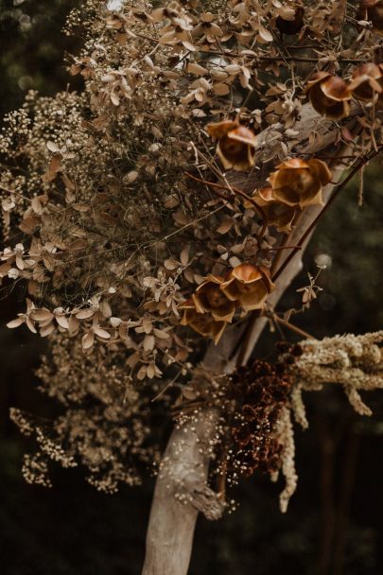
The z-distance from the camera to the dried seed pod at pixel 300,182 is 78.3 cm.
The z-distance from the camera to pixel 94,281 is 95.1 cm.
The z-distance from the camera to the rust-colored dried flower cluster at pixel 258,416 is 96.3 cm.
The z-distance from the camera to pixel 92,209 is 91.9 cm.
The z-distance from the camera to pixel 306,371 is 100.0 cm.
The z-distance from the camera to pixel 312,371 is 99.9 cm.
